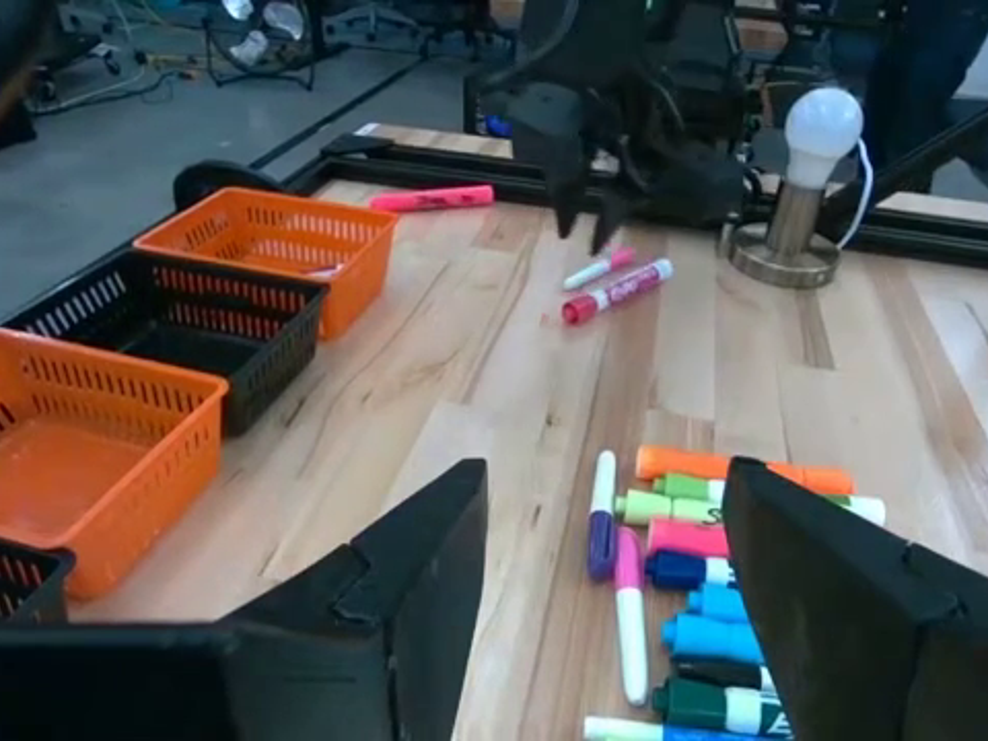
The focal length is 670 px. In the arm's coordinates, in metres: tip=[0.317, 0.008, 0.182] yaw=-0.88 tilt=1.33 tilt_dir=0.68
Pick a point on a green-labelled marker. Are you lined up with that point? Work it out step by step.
Green-labelled marker: at (698, 707)
Spot straight below the gripper: below the picture
Error right in the picture: about 0.053 m
Error up in the picture: about 0.067 m
Picture right, in the arm's axes = (cos(yaw), sin(yaw)) = (cos(-0.88), sin(-0.88)) = (0.637, -0.771)
Picture up, in the arm's axes = (-sin(yaw), cos(yaw)) = (0.771, 0.637)
Move = error right * picture right + error up * picture up = 0.053 * (0.637, -0.771) + 0.067 * (0.771, 0.637) = (0.085, 0.002) m
Target = tip + move = (0.317, 0.008) + (0.085, 0.002) = (0.402, 0.010) m
Length of the move = sqrt(0.085^2 + 0.002^2) = 0.085 m
Lined up (within 0.02 m)? 0.085 >= 0.02, so no
